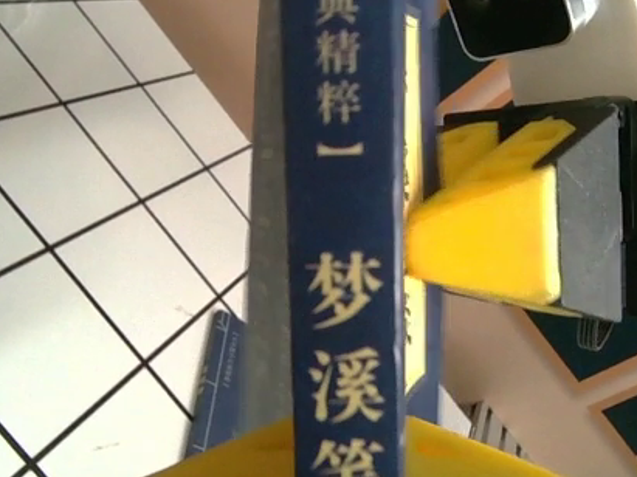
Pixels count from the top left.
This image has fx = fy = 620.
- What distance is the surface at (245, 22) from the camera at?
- That's 68.2 cm.
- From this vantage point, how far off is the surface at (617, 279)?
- 16.5 cm from the camera.
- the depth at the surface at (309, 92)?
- The camera is 5.2 cm from the surface at (309, 92).
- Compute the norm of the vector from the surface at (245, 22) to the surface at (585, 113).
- 57.6 cm
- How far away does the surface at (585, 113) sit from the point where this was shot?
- 16.8 cm, roughly.
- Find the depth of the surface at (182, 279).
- Roughly 49.2 cm.
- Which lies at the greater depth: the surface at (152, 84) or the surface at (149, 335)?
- The surface at (152, 84), it's more distant.
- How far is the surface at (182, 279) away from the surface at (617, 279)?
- It comes to 37.8 cm.
